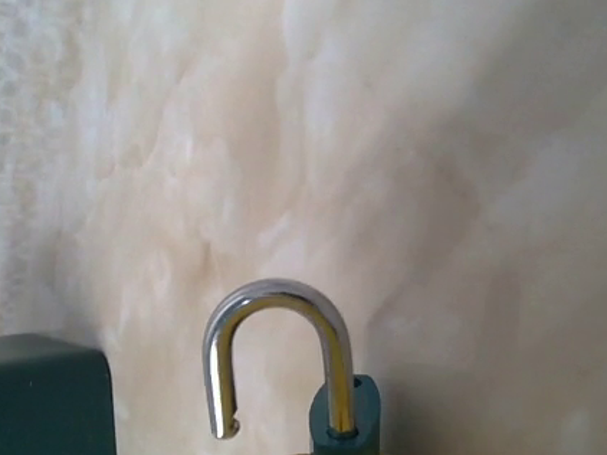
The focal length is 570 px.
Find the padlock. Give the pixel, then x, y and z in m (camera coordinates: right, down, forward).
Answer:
(345,422), at (0.007, 0.030, 0.085)

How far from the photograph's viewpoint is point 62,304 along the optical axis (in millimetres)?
256

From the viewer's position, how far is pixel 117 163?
204mm

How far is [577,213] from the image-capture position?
7.6 cm

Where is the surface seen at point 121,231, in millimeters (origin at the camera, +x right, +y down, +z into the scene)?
(-63, 2, 202)

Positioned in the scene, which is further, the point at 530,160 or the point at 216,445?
the point at 216,445

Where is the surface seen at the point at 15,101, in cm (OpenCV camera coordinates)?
(-15.1, -6.5, 31.1)

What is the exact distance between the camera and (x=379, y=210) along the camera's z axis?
106mm

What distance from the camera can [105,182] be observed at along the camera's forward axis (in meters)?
0.21

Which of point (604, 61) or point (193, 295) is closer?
point (604, 61)

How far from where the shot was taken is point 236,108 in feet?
0.47

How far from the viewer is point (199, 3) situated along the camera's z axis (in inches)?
6.22

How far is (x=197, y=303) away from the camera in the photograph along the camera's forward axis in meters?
0.16

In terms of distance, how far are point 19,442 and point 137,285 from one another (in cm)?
6.5

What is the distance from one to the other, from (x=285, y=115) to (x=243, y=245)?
0.03m

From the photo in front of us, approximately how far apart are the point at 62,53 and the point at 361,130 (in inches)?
7.30
